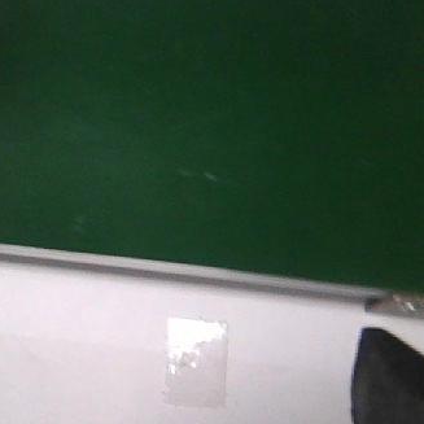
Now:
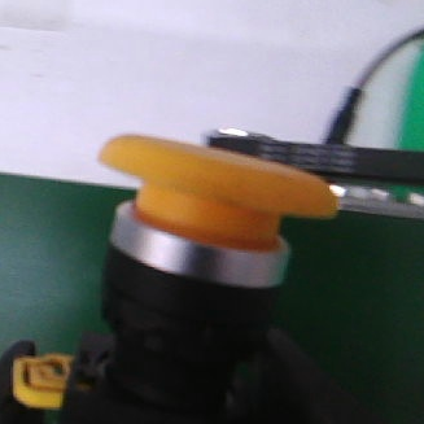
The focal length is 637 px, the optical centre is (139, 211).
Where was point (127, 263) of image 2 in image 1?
moved
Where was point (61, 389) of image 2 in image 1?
on the gripper
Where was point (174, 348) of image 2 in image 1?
moved
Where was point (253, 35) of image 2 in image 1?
out of view
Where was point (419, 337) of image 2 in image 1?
out of view
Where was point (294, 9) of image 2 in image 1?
out of view
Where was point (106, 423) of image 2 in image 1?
on the gripper
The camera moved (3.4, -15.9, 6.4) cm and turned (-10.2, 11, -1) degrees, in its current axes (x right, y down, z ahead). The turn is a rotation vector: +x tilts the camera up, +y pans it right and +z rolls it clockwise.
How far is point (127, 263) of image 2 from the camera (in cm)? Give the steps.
Match in image 1: it moved, so can't triangulate
Estimated depth ≈ 9.9 cm
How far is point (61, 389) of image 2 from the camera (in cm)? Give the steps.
Match in image 1: it moves with the camera, so can't triangulate
Estimated depth ≈ 10.0 cm
